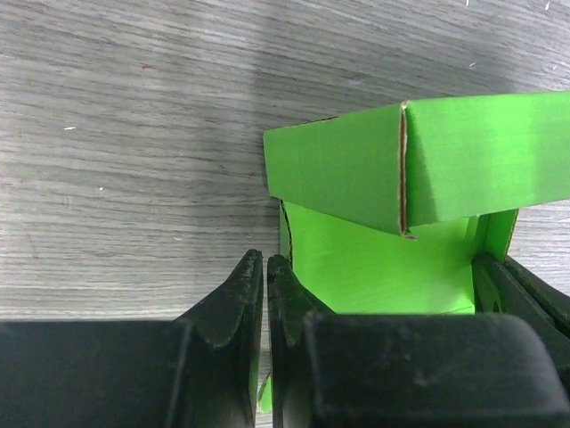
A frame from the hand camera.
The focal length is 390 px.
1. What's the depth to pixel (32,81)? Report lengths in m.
Approximately 0.114 metres.
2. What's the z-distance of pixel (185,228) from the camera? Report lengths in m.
Approximately 0.146 metres.
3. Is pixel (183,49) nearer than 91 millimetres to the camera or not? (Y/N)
N.
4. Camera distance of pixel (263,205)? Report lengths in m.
Approximately 0.154 metres.
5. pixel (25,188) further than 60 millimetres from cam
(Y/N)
Y.
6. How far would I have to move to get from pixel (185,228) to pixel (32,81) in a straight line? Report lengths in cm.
Approximately 6.8 centimetres.
